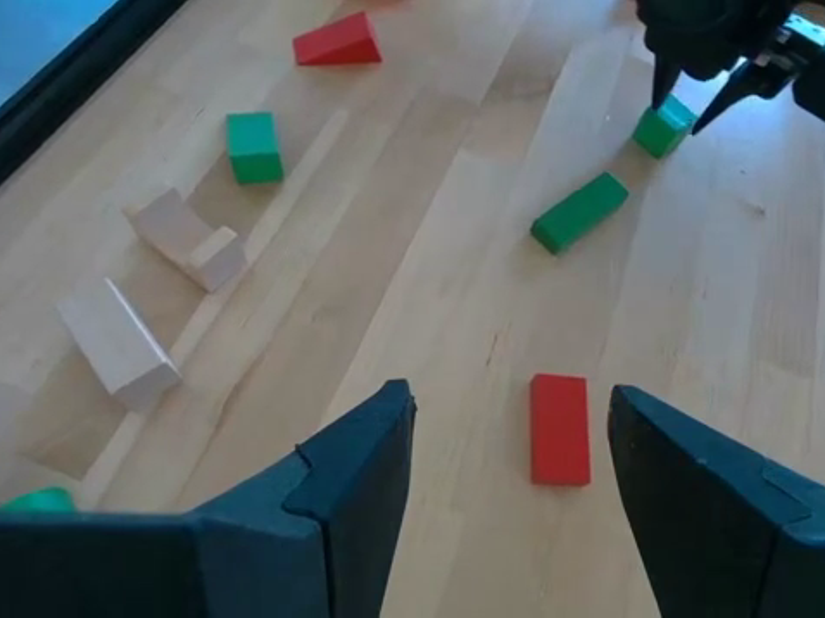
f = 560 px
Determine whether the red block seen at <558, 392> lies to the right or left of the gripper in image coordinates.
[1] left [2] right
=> [2]
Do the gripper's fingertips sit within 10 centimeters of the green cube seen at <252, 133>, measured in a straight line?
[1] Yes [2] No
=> [2]
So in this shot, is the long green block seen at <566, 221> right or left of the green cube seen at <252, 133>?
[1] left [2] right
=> [2]
